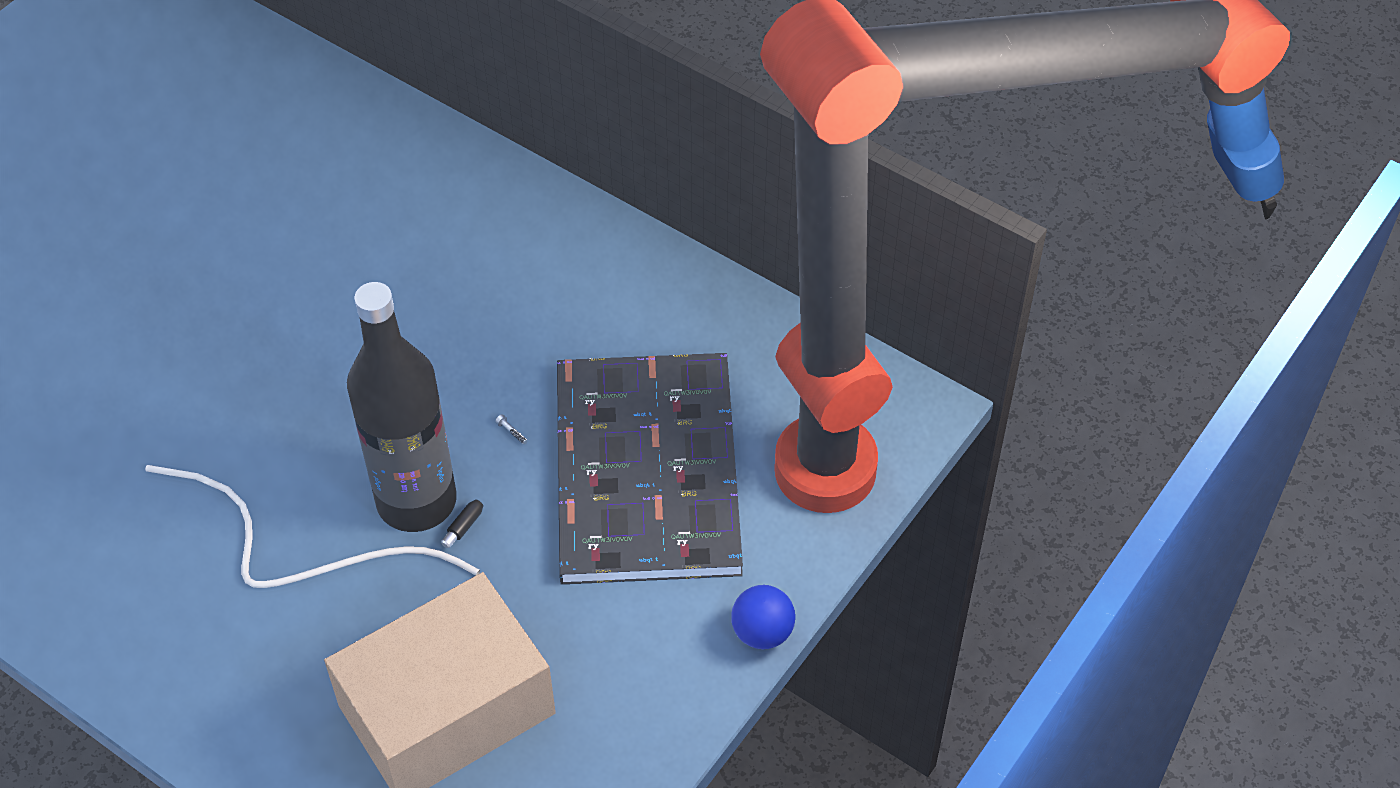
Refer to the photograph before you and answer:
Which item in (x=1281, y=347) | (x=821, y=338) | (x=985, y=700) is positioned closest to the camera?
(x=1281, y=347)

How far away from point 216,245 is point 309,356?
18.2 centimetres

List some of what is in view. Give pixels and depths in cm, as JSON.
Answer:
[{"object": "bolt", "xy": [512, 430], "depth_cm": 192.8}, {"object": "box", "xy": [442, 685], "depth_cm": 168.0}]

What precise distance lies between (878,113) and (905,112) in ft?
6.177

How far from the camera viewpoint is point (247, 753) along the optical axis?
1.739 meters

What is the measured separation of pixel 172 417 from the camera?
6.393 ft

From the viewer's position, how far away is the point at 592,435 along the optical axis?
6.273ft

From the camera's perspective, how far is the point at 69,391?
6.454ft

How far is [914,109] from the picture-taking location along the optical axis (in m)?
3.320

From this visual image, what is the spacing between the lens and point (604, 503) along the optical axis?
1.867 m

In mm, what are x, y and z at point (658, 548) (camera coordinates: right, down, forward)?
(-38, 141, 1838)

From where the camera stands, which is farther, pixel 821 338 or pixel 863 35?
pixel 821 338

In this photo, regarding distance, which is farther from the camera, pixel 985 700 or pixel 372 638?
pixel 985 700

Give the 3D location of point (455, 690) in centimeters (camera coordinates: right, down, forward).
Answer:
(-20.3, 24.6, 167.7)

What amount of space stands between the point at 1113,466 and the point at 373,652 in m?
1.489

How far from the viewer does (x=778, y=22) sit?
1454 mm

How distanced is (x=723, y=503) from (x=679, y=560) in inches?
2.89

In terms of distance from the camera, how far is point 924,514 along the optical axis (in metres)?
2.175
